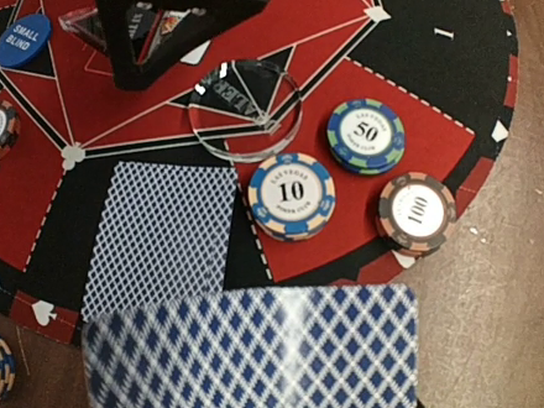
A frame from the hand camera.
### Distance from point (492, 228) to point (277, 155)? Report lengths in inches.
Going straight from point (277, 155) to point (492, 228) covers 4.7 in.

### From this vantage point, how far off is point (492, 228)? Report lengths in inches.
Point (492, 228) appears at a camera distance of 7.8 in.

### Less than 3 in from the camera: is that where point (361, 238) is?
No.

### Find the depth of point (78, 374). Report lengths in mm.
The camera is separated from point (78, 374) by 183 mm.

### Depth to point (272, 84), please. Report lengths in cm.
The distance from the camera to point (272, 84) is 22.3 cm.

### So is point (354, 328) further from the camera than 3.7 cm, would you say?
Yes.

